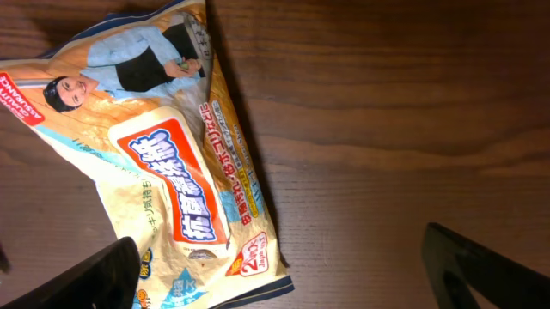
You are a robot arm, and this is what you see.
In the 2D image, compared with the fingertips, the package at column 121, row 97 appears higher.
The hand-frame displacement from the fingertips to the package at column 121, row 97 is 7.9 centimeters to the left, 3.8 centimeters up and 7.1 centimeters forward.
